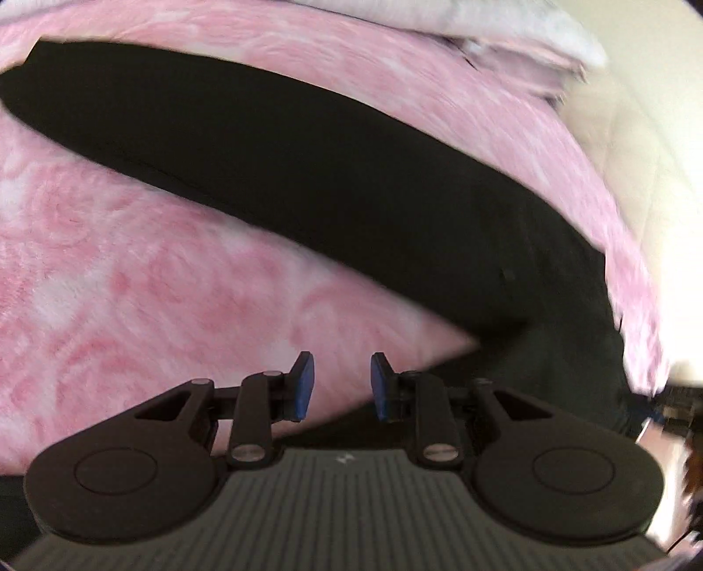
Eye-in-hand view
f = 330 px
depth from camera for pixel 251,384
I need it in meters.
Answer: Its depth is about 0.093 m.
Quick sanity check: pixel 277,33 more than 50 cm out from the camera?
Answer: no
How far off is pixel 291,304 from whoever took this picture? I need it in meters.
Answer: The camera is 0.199 m from pixel 291,304.
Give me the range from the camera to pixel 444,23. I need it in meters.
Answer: Estimated at 0.465 m.
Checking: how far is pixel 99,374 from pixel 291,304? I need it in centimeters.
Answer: About 12.7 cm.
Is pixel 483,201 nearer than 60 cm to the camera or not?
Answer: yes
